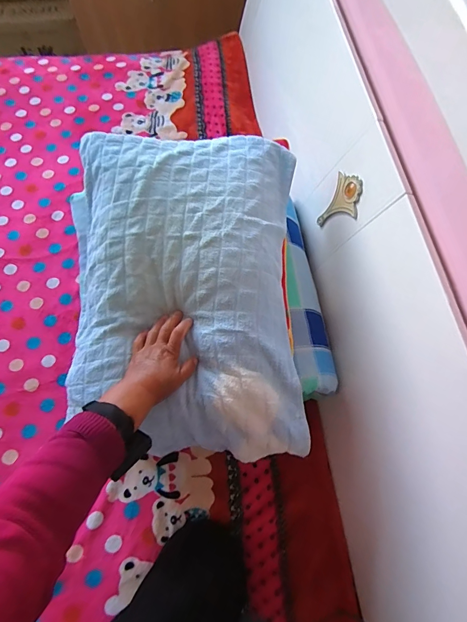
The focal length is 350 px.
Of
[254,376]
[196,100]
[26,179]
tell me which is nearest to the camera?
[254,376]

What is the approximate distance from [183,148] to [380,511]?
0.753 meters

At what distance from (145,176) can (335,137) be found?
563mm

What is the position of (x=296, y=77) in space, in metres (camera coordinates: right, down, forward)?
(0.170, -0.628, 0.945)

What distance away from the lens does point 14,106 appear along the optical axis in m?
1.044

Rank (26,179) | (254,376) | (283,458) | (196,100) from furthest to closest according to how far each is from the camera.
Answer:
(196,100), (26,179), (283,458), (254,376)

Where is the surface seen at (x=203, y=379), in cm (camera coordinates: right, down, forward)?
(-4.7, 10.8, 55.3)

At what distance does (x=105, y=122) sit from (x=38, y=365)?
740 millimetres

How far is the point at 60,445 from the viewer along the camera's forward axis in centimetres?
39.6

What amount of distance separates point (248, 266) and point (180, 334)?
154 mm

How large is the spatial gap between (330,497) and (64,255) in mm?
819

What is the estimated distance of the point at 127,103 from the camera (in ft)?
3.579

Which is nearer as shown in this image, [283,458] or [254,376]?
[254,376]

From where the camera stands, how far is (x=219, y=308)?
0.558m

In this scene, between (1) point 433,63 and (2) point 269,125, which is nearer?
(1) point 433,63

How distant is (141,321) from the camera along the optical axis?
23.19 inches

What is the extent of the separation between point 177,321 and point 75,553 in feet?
1.616

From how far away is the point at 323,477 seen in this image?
0.717 m

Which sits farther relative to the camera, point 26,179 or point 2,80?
point 2,80

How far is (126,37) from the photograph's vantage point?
5.039 feet

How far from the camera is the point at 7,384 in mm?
769

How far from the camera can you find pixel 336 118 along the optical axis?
902 mm

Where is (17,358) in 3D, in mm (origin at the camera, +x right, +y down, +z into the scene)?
(-484, 107, 787)
